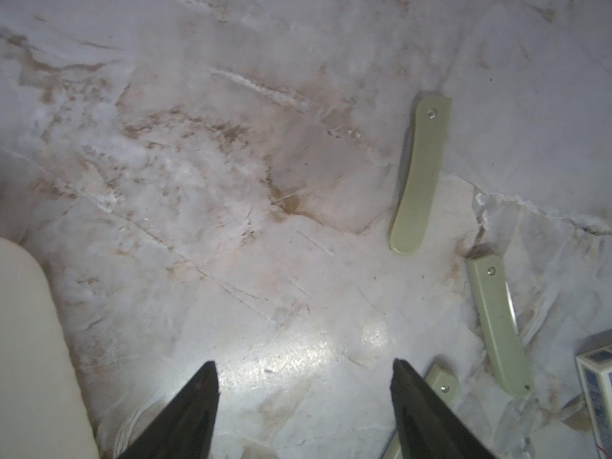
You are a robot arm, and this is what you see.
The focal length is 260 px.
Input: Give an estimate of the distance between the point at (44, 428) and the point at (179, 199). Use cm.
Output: 15.3
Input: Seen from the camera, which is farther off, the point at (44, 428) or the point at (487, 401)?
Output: point at (487, 401)
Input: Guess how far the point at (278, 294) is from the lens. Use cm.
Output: 18.9
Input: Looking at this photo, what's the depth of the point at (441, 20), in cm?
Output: 16.9
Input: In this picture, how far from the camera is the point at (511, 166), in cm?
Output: 17.7
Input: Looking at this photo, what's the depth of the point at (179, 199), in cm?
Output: 18.4
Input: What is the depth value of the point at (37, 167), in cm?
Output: 18.3
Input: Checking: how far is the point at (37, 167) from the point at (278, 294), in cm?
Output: 19.1
